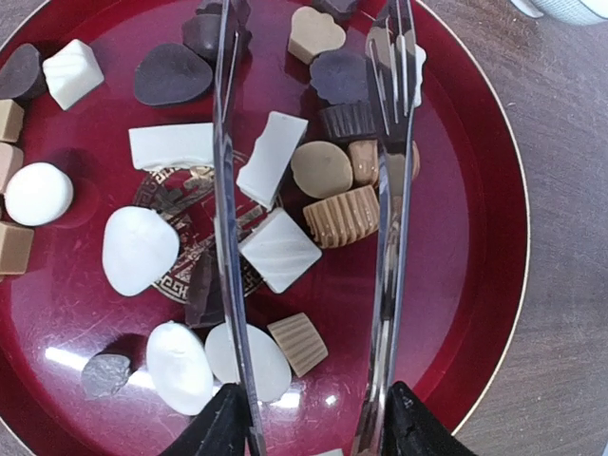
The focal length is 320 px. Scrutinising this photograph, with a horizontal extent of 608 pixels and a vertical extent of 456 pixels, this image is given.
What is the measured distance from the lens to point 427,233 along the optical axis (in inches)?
5.88

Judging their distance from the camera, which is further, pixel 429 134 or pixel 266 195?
pixel 429 134

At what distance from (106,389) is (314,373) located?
3.76 inches

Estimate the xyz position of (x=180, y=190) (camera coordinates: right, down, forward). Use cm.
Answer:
(-5.5, -1.5, 13.1)

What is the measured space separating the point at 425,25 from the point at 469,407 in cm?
19.0

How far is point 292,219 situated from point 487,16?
0.661 feet

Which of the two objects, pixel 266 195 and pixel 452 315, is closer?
pixel 266 195

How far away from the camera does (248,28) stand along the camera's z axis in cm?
13.8

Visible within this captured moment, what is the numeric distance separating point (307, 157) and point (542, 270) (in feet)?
0.535

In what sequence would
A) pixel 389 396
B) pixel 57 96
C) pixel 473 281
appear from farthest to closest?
pixel 473 281, pixel 57 96, pixel 389 396

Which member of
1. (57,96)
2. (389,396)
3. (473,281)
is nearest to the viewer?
(389,396)

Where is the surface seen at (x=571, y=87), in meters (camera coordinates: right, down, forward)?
(0.209, -0.110, 0.181)

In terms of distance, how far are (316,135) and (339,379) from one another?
113 mm

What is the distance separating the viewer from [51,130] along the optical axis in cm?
12.2

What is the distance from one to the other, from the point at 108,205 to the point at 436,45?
17.7 cm

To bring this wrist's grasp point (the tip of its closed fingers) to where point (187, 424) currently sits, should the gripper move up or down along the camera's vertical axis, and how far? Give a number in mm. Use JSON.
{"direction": "down", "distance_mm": 40}

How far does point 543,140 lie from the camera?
17.0 centimetres

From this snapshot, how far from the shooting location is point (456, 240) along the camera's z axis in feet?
0.496

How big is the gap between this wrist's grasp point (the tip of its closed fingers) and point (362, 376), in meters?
0.058

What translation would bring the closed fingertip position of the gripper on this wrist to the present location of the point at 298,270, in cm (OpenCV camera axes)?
(-0.5, -3.8, 3.0)

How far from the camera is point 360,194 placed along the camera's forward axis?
117 mm

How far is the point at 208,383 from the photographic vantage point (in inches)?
4.44

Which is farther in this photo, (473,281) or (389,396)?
(473,281)

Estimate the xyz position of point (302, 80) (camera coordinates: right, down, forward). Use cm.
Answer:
(-0.3, -6.8, 14.1)

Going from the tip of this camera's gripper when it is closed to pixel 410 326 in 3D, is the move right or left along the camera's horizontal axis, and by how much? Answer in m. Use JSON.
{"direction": "right", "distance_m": 0.048}

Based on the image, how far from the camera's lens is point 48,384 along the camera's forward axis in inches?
4.52

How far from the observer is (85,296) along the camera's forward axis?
0.402 ft
